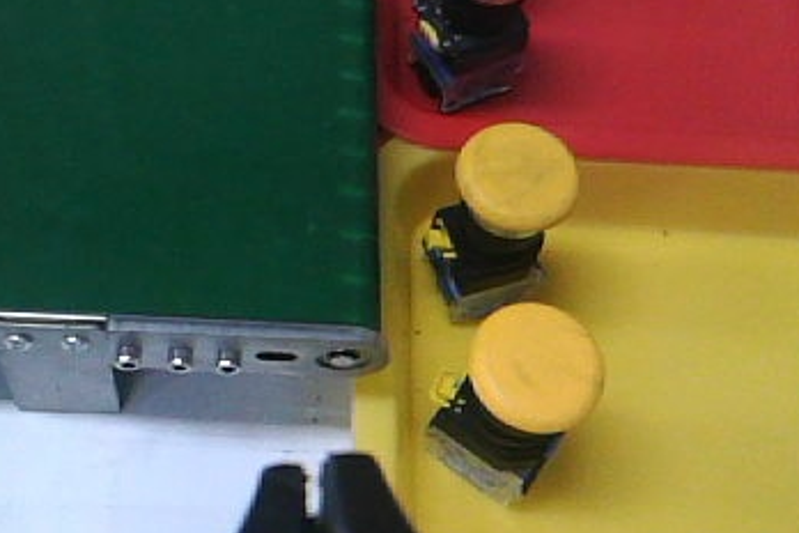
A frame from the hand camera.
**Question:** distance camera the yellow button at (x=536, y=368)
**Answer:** 12.2 in.

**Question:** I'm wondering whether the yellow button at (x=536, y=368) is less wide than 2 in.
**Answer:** Yep.

